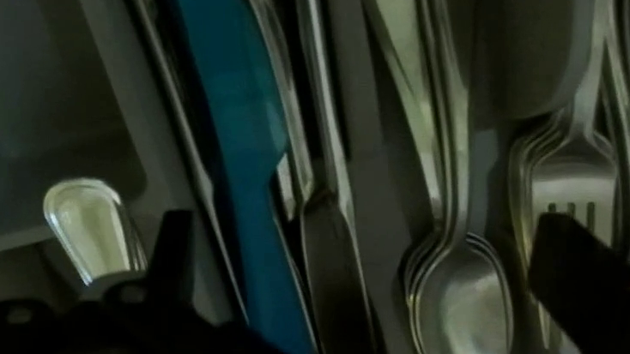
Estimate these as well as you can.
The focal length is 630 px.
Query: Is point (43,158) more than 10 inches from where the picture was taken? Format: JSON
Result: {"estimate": false}
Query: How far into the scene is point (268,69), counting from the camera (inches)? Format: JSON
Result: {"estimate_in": 7.4}
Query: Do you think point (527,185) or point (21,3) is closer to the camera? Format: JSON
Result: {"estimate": "point (21,3)"}
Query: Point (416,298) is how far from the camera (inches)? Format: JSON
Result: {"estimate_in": 9.6}
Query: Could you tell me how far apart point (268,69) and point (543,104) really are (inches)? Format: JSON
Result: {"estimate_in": 3.5}
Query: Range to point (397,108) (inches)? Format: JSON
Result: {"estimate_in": 8.8}
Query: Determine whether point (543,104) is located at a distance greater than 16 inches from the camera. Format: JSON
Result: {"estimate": false}
